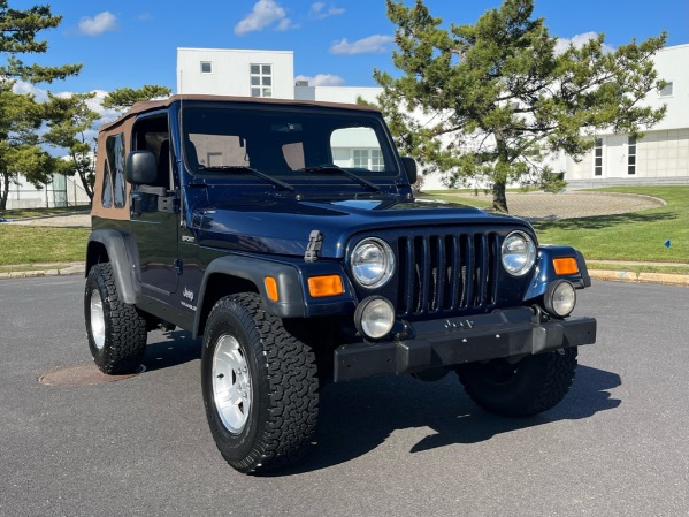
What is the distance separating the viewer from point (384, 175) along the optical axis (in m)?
5.16

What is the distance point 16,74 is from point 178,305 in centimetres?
2706

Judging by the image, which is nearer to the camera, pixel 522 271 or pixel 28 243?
pixel 522 271

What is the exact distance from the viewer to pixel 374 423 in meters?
4.61

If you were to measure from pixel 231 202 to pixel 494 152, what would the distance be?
57.7 ft

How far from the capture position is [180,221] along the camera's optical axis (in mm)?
4624

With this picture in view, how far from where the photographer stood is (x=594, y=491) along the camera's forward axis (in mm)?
3479

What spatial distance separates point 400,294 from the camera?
144 inches

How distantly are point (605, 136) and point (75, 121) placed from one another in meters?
29.8

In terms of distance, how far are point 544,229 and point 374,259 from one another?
55.4 feet

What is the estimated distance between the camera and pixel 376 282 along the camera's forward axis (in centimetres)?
356

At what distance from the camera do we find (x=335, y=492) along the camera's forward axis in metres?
3.53

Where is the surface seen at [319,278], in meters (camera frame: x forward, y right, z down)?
(3.39, -0.12, 0.09)

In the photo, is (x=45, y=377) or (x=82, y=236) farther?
(x=82, y=236)

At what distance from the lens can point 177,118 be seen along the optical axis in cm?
476

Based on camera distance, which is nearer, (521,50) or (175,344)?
(175,344)

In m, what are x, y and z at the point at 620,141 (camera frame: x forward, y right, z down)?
(41.54, 15.78, -6.71)

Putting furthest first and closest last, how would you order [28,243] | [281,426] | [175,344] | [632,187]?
1. [632,187]
2. [28,243]
3. [175,344]
4. [281,426]

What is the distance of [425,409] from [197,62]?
4145 centimetres

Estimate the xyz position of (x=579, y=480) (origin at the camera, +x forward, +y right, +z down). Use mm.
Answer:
(3606, 1164, 1102)

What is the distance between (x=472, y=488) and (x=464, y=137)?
1913 centimetres

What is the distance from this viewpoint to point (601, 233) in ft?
57.9

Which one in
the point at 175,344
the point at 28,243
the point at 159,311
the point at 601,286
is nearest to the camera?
the point at 159,311
